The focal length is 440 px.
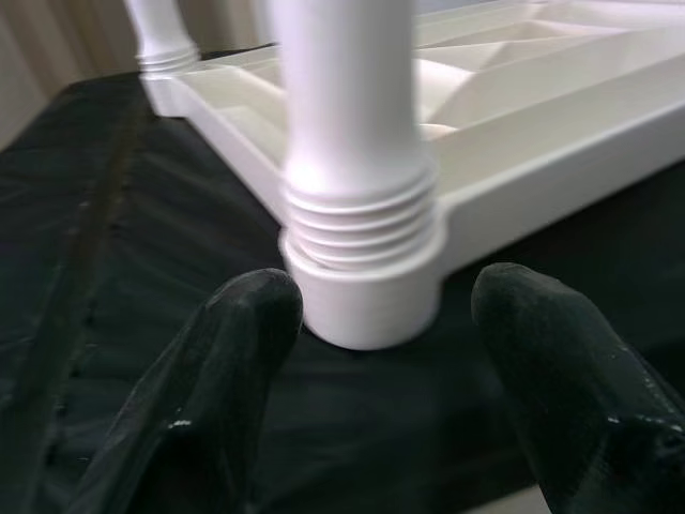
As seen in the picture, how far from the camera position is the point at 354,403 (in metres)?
0.124

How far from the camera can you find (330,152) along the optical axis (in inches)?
4.39

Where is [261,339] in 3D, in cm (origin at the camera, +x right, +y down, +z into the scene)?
(-1.4, 1.5, 7.7)

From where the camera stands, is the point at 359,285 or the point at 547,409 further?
the point at 359,285

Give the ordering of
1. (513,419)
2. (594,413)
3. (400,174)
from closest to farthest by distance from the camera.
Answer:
(594,413) < (513,419) < (400,174)

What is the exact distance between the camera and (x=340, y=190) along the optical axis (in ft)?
0.369

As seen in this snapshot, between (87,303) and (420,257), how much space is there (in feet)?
0.436

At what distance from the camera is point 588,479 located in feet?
0.202

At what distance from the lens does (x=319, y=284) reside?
0.411 ft

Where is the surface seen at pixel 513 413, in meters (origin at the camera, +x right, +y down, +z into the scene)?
(0.032, 0.031, 0.083)

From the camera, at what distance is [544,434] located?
7.2 cm

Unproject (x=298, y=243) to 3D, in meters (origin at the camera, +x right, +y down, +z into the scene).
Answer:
(-0.014, -0.003, 0.129)

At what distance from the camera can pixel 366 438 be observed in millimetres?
116

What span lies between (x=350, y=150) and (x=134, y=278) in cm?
12.1

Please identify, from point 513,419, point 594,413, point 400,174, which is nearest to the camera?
point 594,413

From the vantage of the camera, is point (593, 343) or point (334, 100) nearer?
point (593, 343)

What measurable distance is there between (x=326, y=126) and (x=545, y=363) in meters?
0.072

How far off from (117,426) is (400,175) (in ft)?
0.273

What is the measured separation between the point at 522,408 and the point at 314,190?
0.071 m

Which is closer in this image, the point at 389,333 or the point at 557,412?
the point at 557,412

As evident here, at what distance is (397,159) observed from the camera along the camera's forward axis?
0.113m

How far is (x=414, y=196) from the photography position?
0.378ft

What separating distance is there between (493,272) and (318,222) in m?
0.048
